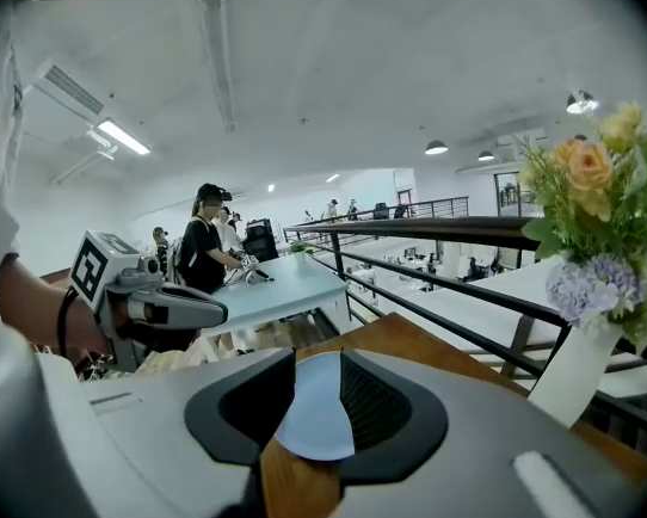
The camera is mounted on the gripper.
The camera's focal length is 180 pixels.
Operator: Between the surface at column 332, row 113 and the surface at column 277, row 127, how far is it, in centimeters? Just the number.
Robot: 125.3
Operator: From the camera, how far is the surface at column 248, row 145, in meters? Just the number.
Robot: 3.247
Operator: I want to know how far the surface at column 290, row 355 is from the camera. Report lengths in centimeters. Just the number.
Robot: 9.7
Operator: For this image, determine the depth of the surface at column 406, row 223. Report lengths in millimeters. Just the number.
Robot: 688
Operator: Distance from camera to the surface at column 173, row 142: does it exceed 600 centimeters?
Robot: no
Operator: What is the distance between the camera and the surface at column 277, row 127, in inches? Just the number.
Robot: 128.3
